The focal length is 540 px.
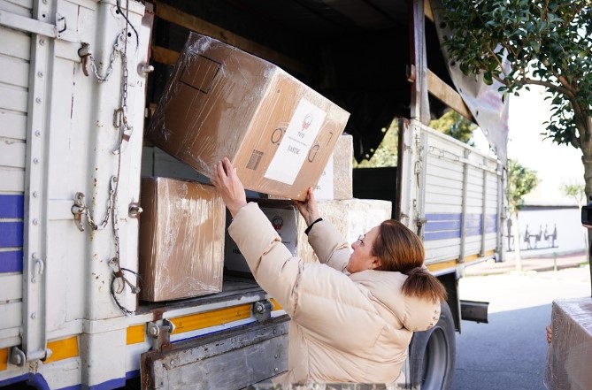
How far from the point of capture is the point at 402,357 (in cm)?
198

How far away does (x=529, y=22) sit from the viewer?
3.80m

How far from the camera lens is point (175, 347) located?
6.75 feet

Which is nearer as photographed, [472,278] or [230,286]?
[230,286]

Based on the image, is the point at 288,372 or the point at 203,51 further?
the point at 203,51

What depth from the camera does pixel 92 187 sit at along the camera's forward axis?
1811 mm

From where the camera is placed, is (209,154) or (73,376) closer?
(73,376)

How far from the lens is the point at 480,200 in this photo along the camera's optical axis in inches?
206

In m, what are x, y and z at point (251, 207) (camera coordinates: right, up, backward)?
(-0.16, -0.05, -1.97)

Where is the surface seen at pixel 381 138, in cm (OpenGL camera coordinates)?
(95, 63, -598)

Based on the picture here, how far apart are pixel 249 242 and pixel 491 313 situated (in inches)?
322

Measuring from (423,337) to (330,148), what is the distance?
1.80 metres

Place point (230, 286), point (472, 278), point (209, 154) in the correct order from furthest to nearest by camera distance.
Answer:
point (472, 278) > point (230, 286) > point (209, 154)

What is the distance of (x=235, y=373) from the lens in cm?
230

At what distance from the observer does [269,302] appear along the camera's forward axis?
2635mm

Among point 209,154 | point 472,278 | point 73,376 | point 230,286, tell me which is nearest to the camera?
point 73,376

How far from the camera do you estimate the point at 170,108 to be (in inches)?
93.6

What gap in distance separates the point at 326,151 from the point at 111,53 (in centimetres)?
114

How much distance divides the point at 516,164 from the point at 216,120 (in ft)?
48.6

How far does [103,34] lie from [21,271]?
2.69 ft

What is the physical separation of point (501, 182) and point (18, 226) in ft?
16.8

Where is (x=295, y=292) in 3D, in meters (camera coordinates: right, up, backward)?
(0.00, -0.32, -1.80)

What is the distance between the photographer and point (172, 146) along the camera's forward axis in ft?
7.76
